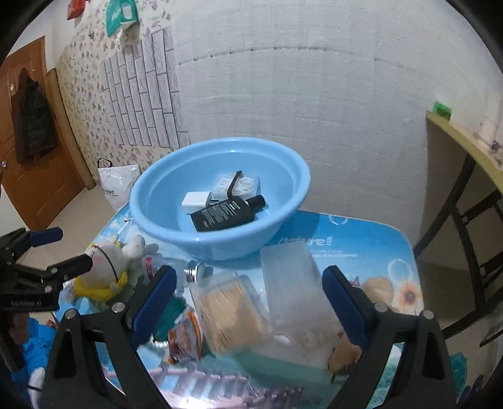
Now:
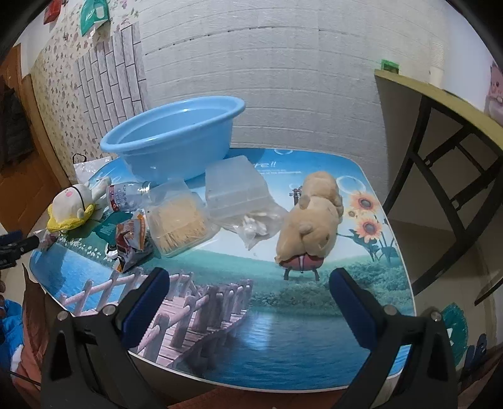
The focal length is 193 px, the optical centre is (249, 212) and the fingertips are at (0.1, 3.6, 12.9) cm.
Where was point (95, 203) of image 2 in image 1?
[128, 268]
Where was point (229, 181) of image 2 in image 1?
[291, 287]
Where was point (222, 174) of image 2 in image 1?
[282, 274]
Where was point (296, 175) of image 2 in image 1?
[352, 259]
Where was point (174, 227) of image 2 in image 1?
[229, 327]
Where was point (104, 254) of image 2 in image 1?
[150, 340]
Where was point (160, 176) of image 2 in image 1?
[208, 254]
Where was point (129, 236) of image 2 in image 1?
[185, 347]
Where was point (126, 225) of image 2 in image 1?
[180, 333]
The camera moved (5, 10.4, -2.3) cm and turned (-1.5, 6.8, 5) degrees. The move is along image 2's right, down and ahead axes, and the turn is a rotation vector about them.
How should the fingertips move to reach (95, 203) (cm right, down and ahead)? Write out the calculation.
Same point in image 1: (128, 268)
Lens distortion: too large to triangulate
Depth ≈ 23.1 cm
Right of the camera ≈ -24.1 cm
Down from the camera ≈ -1.5 cm
Offset = (right, down, depth) − fingertips = (-24.1, -1.5, 23.1) − (0.1, 3.6, 12.9) = (-24.2, -5.1, 10.2) cm
Between the fingers? no
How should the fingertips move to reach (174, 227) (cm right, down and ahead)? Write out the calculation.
Same point in image 1: (229, 327)
Lens distortion: too large to triangulate
Depth ≈ 18.3 cm
Right of the camera ≈ -7.5 cm
Down from the camera ≈ 1.5 cm
Offset = (right, down, depth) − fingertips = (-7.5, 1.5, 18.3) − (0.1, 3.6, 12.9) = (-7.6, -2.1, 5.4) cm
Between the fingers? no
